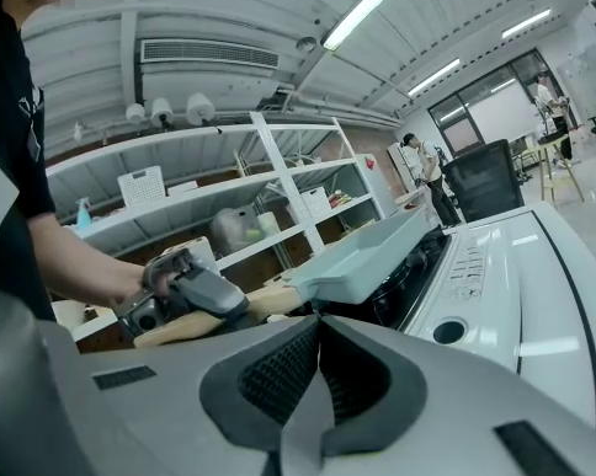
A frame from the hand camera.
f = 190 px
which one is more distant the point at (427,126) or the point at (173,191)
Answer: That would be the point at (427,126).
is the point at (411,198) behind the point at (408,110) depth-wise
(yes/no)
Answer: No
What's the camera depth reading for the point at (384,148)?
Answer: Around 3.83 m.
